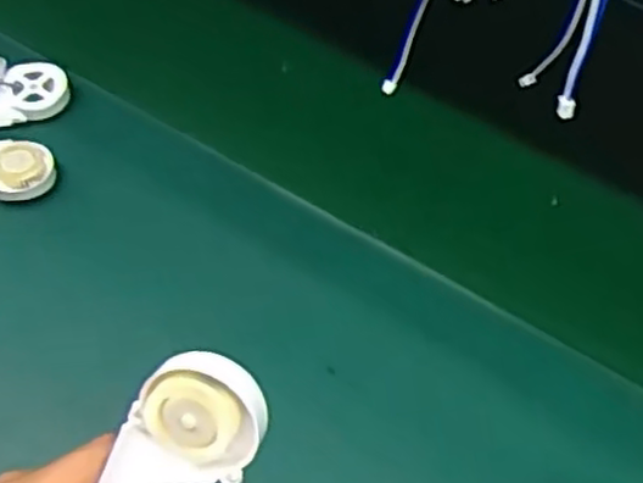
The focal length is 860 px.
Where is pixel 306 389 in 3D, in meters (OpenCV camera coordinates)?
(-0.009, 0.089, 0.517)

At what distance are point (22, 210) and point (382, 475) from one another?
29.5cm

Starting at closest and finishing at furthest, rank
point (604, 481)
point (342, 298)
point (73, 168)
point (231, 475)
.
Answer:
point (231, 475) < point (604, 481) < point (342, 298) < point (73, 168)

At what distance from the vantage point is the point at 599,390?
496 millimetres

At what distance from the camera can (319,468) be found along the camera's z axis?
502 mm

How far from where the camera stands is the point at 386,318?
0.529 meters

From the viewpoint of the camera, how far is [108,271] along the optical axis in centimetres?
56.9

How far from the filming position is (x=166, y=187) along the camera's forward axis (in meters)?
0.594

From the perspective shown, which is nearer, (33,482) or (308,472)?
(33,482)

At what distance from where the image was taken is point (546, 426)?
1.610 feet

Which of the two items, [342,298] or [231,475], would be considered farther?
[342,298]

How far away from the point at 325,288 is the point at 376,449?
0.349ft

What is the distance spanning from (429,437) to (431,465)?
0.63 inches

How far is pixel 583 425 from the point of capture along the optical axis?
0.488 meters

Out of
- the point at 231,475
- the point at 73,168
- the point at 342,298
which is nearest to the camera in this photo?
the point at 231,475

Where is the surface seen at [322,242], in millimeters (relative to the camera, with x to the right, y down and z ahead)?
(1, 0, 560)

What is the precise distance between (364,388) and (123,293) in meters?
0.170

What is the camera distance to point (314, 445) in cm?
50.7

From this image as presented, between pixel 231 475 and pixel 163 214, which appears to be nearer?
pixel 231 475

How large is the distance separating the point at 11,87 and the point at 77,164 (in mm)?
71

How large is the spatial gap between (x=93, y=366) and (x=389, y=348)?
0.607ft

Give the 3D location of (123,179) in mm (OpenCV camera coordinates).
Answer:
(-135, -42, 598)

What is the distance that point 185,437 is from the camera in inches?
11.86
